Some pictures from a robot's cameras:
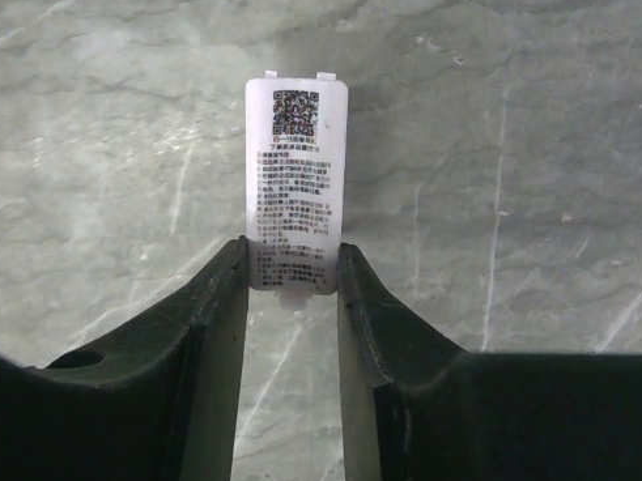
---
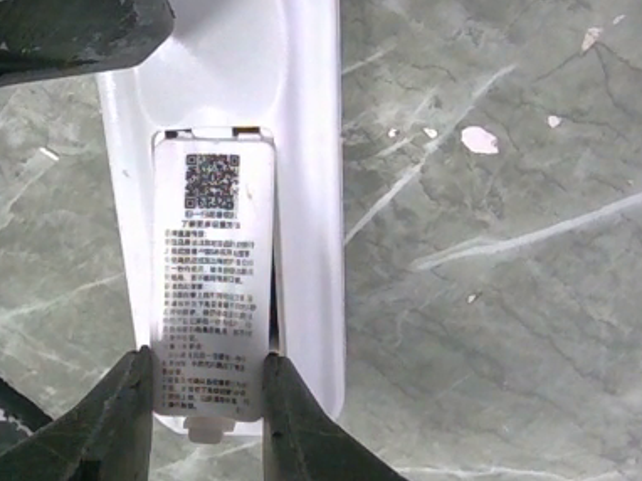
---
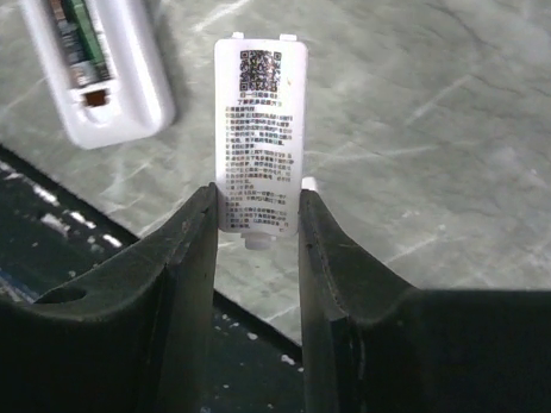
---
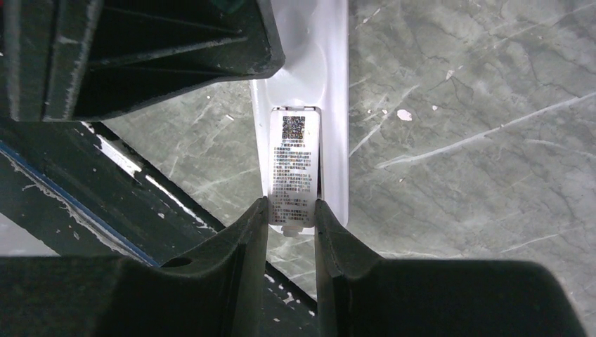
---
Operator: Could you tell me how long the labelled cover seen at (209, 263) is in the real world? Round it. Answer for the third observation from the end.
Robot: 6 cm
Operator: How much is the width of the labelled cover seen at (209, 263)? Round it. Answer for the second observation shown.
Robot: 2 cm
